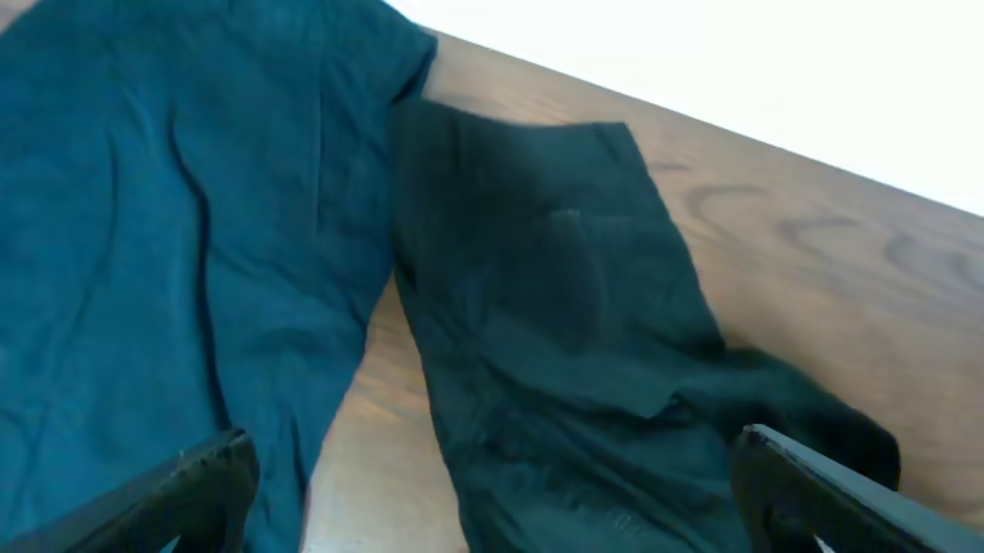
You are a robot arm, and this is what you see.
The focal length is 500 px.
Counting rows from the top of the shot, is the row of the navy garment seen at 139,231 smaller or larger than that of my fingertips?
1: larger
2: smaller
2
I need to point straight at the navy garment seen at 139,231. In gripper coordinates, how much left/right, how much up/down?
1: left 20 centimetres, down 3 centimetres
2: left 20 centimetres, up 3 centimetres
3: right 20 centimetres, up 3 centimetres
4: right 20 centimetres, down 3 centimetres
1
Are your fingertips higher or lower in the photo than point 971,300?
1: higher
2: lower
2
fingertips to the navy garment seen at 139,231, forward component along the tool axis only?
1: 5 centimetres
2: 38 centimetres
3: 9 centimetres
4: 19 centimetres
4
